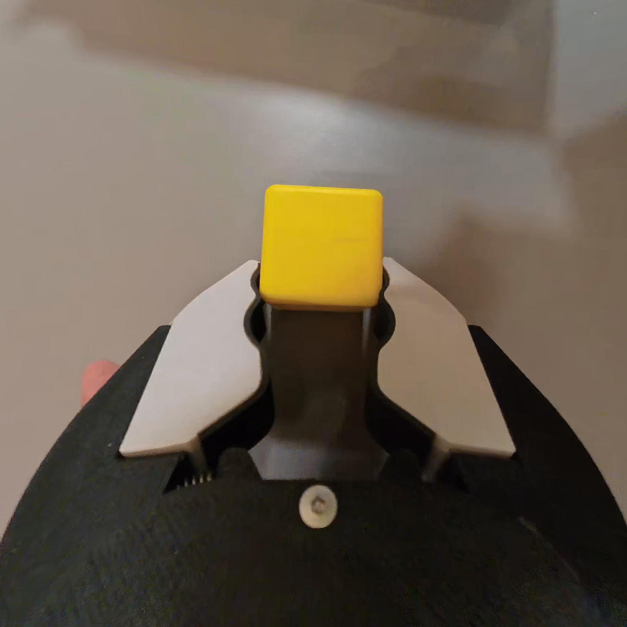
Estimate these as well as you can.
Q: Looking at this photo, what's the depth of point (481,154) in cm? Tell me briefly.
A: Approximately 16.0 cm.
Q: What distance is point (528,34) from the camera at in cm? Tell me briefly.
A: Estimated at 16.9 cm.
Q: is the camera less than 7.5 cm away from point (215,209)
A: No.
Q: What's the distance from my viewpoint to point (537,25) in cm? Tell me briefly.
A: It's 17.0 cm away.
